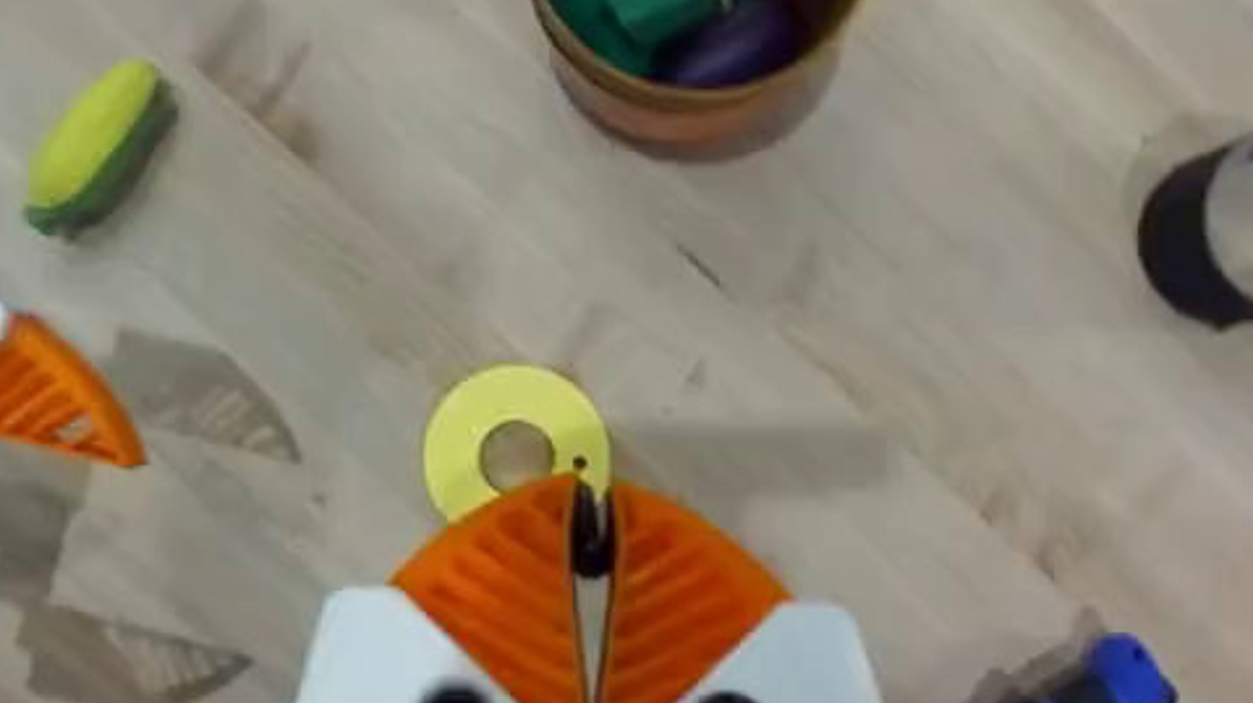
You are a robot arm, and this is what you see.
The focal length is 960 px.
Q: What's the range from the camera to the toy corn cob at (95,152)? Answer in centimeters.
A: 43.0 cm
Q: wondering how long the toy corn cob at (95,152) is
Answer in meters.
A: 0.091 m
